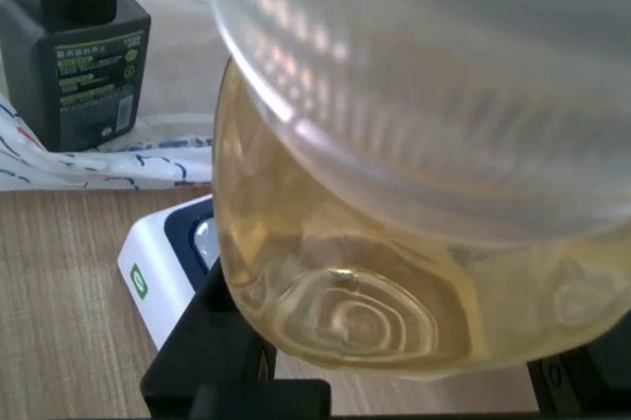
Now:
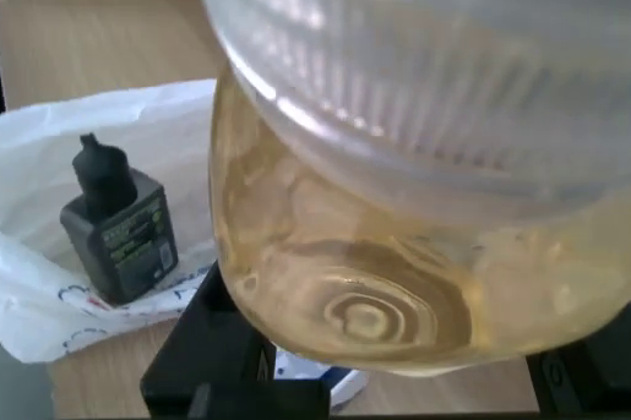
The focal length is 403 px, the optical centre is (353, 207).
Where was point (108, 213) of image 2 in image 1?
[71, 21]
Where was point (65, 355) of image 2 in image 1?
out of view
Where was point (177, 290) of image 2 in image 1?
[138, 155]
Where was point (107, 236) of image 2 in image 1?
[61, 53]
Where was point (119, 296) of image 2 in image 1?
[52, 143]
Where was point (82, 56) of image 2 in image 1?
out of view
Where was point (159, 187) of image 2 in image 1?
[146, 18]
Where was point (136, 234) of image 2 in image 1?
[100, 67]
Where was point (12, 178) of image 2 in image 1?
out of view
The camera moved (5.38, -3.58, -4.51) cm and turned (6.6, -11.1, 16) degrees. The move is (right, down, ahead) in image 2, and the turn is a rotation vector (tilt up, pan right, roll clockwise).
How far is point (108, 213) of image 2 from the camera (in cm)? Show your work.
Match in image 1: (71, 21)
Lens distortion: small
Corrected for the turn = (71, 21) rotated by (-6.6, 11.1, -16) degrees = (153, 153)
Disparity in y = 153 − 213 = -60 px
Pixels from centre = 153 − 207 = -54 px
Depth = (focal length × move down − pixels from centre × move ahead) / disparity = (403 × (-3.58) − (-54) × (-4.51)) / (-60) = (-1442.74 − 243.54) / (-60) = -1686.28 / (-60) = 28.1 cm
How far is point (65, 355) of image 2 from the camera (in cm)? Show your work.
Match in image 1: out of view, so can't triangulate
Depth ≈ 29.9 cm
